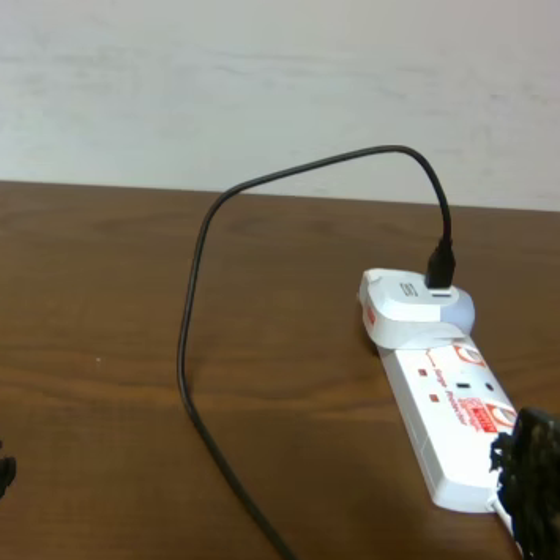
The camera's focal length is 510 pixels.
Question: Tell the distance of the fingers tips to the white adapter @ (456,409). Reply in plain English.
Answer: I estimate 24 cm.

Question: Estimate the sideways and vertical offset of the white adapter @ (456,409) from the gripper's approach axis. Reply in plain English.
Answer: You'd move 12 cm right and 12 cm down.

